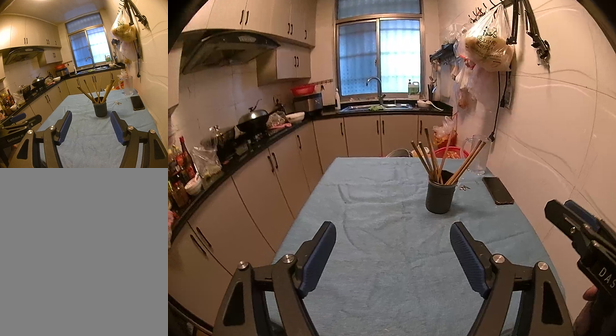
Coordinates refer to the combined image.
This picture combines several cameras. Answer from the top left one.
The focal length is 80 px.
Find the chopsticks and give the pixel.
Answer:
(96, 93)

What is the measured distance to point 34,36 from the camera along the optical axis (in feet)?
3.955

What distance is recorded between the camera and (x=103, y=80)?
1647 mm

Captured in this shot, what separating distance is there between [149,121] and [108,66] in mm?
1779

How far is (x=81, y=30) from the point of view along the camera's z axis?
1.989 meters

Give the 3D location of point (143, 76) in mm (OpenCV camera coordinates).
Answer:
(557, -85, 599)

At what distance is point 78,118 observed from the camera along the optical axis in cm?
46.3

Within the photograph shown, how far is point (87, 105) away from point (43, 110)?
3.051ft

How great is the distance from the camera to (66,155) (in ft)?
0.719

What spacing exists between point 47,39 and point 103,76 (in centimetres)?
163.3

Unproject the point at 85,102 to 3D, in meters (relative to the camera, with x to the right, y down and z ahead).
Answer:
(0.014, 0.152, 0.634)

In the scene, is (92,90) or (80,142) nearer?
(80,142)

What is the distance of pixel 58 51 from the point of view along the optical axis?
7.145ft

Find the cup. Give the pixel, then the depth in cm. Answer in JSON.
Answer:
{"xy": [100, 108], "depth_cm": 40.5}

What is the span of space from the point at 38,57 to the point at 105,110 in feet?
6.550

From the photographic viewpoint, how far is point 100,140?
27.0 cm

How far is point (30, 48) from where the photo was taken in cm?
108.0

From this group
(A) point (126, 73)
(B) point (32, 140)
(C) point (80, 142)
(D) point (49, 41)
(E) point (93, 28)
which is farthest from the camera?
(E) point (93, 28)

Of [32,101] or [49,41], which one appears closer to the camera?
[32,101]
